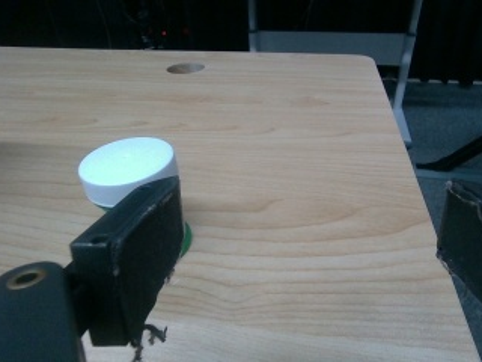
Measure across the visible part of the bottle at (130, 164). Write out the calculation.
True size ~ 4.1 cm
Edges: (83, 188), (171, 145)
Apparent size = sqrt((171 - 83)**2 + (188 - 145)**2) = 98 px
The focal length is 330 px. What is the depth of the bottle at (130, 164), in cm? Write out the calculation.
Depth = focal length * true size / apparent size = 330 * 4.1 / 98 = 13.8 cm
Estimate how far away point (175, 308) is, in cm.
14.6
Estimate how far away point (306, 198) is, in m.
0.210
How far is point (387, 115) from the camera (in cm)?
31.0
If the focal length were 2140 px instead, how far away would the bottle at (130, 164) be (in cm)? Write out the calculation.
Depth = focal length * true size / apparent size = 2140 * 4.1 / 98 = 89.5 cm
